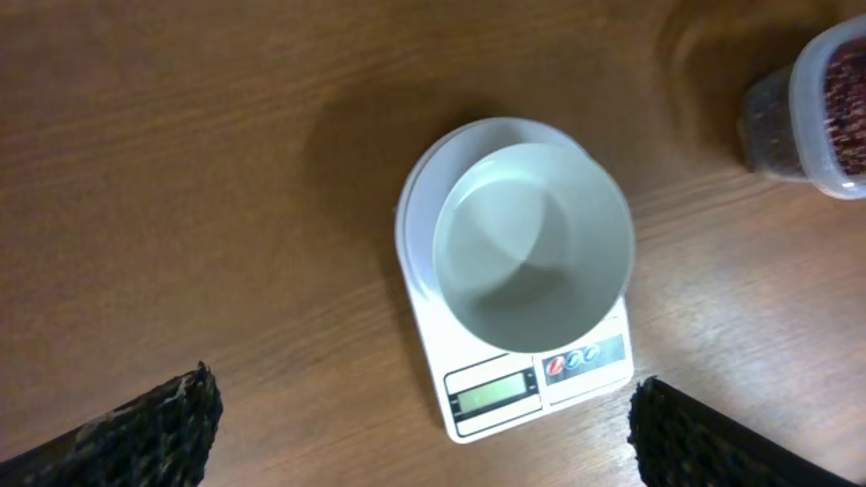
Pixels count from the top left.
Prompt: Operator check: the display @ (506, 387) left or right of TCP?
Response: Right.

Prompt: Along the approach direction, how far must the gripper still advance to reach the display @ (506, 387), in centimetres?
Response: 17.3 cm.

